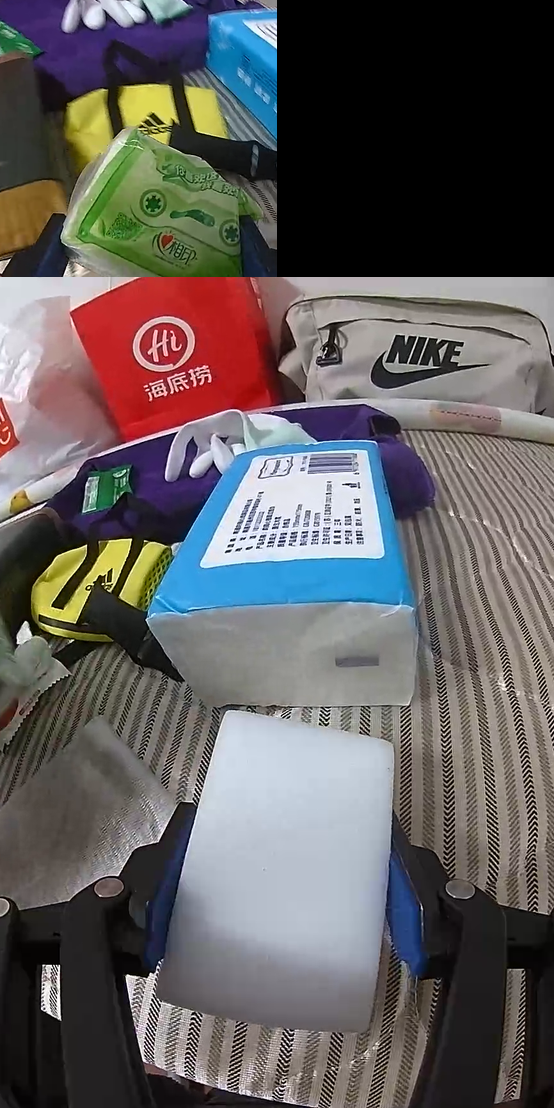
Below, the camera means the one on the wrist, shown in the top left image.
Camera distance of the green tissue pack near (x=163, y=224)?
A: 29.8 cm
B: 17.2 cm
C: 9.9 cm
C
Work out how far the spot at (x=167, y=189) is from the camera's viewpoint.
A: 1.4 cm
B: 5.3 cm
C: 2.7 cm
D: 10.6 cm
D
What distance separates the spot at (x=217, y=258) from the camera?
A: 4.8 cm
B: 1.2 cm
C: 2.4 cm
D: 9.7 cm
D
